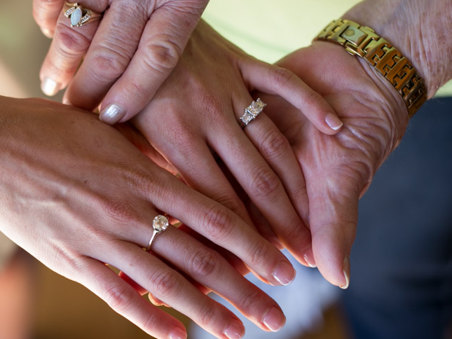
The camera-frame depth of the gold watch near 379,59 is 50 centimeters.
